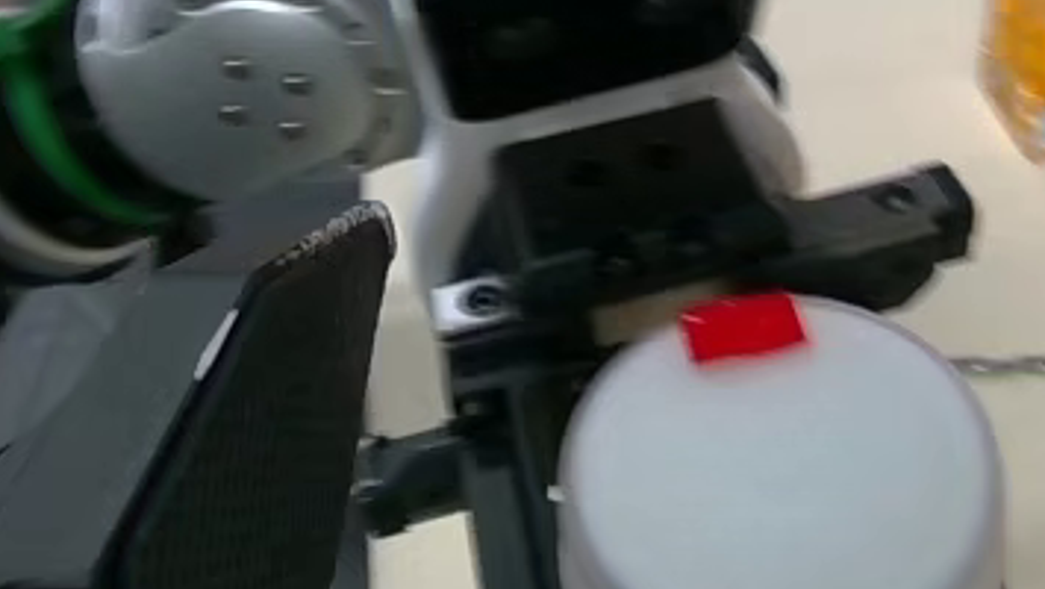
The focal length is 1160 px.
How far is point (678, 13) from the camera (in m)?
0.14
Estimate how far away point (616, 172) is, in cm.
15.4
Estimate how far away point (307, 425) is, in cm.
8.1
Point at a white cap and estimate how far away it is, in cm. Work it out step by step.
Pixel: (778, 519)
Edge pixels: (560, 549), (1002, 549)
Size in pixels = 1002 - 560 = 442 px
Actual size ~ 3.3 cm
Distance from the camera = focal length * actual size / size in pixels = 1160 * 3.3 / 442 = 8.7 cm
